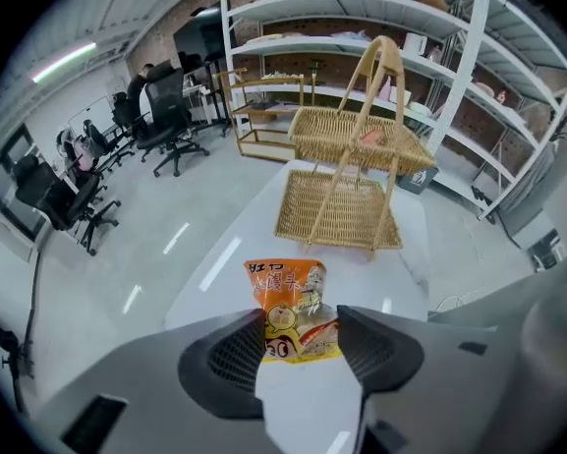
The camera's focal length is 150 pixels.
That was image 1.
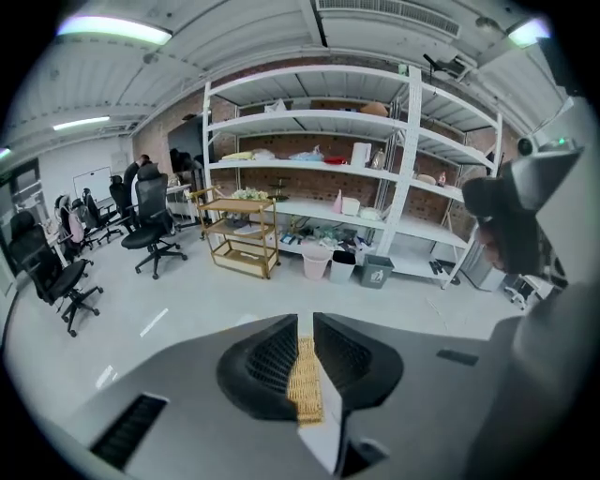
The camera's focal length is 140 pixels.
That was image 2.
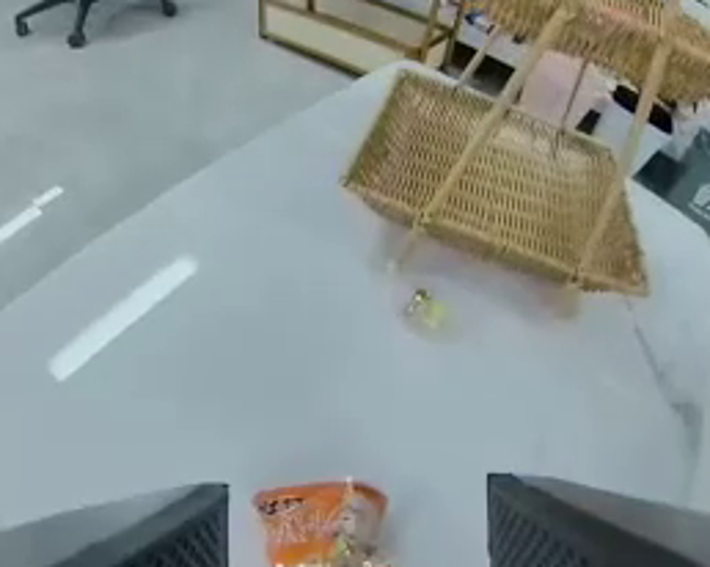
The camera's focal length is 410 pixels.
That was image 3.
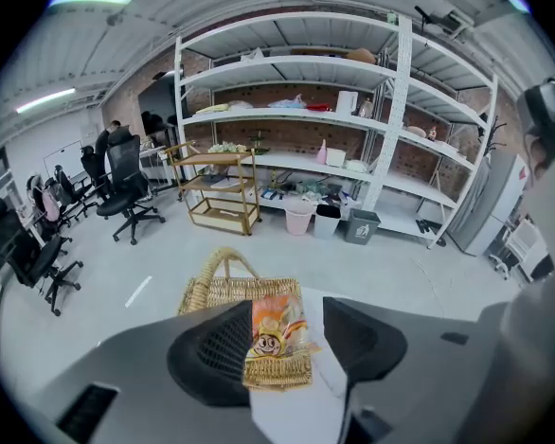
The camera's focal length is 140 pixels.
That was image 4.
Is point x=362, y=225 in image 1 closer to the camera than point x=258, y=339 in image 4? No
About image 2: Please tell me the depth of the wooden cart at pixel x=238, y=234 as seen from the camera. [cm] 109.6 centimetres
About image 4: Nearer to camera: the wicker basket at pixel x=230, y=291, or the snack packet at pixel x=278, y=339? The snack packet
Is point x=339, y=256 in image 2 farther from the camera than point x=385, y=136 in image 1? Yes
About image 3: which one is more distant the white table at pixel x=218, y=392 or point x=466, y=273 Point x=466, y=273
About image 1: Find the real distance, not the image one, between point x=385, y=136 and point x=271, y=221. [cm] 30.3 centimetres
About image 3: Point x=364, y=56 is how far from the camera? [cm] 123.2 centimetres
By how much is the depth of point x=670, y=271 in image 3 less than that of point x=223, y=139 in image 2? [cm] 129.1 centimetres
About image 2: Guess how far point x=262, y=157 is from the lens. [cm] 141.6 centimetres
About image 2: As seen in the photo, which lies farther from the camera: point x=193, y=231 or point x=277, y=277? Point x=193, y=231
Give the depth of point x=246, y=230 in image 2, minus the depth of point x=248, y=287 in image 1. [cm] 87.2 centimetres
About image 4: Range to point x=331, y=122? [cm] 130.0 centimetres
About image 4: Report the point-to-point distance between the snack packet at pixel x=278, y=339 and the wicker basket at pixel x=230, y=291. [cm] 11.3 centimetres
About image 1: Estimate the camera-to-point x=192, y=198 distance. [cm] 110.7 centimetres
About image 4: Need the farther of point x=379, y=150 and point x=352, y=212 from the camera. Point x=379, y=150
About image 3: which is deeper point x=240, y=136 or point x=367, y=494 Point x=240, y=136
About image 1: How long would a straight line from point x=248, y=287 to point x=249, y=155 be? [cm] 144.2 centimetres
